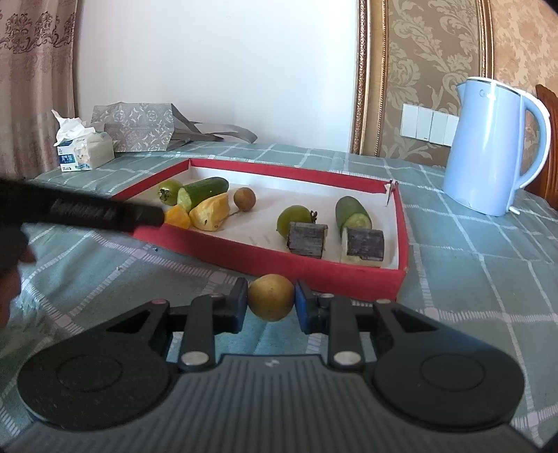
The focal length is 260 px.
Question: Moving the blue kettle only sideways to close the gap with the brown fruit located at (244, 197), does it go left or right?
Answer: left

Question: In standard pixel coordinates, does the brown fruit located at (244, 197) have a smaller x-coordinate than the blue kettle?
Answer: yes

